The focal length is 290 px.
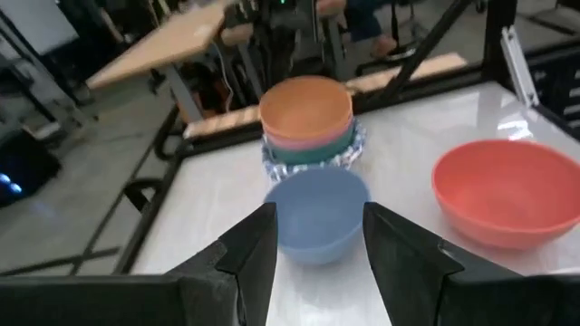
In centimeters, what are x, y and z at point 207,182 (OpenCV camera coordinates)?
(-18.5, 3.5, 63.3)

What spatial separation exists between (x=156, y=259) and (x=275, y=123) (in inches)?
11.98

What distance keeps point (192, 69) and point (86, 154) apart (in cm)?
168.7

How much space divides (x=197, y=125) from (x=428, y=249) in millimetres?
851

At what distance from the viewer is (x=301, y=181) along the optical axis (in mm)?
442

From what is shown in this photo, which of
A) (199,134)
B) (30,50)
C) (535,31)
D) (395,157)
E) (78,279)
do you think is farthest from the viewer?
(30,50)

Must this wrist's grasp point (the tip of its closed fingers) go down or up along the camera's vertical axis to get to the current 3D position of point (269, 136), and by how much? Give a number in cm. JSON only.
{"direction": "up", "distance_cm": 6.8}

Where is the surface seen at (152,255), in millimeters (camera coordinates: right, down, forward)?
(-241, 154, 502)

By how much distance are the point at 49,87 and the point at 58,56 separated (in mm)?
382

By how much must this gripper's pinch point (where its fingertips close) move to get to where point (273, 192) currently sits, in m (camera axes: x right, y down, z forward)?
(-0.039, 0.019, 0.317)

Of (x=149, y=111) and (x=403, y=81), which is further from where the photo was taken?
(x=149, y=111)

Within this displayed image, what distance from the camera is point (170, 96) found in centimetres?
365.7

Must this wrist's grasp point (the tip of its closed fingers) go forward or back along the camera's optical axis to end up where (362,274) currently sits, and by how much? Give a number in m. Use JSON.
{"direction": "forward", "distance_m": 0.260}

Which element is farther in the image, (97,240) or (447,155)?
(97,240)

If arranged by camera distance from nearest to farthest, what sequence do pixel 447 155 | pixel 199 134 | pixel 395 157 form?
pixel 447 155 < pixel 395 157 < pixel 199 134

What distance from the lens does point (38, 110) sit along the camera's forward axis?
134.34 inches

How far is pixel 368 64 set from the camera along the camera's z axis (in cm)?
249.3

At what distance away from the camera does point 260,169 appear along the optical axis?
2.015 feet

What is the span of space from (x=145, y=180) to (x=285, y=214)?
1.198 ft

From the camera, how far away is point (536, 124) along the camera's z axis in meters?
0.49

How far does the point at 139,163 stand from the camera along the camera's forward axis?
7.637 ft

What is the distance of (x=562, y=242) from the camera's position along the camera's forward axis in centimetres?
32.8

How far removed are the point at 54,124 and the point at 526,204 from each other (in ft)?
14.54

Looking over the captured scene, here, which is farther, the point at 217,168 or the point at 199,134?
the point at 199,134

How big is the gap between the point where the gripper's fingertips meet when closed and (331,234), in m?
0.32

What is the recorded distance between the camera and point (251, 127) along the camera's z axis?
0.74 meters

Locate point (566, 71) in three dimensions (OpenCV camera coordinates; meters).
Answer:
(0.584, -0.201, 0.620)
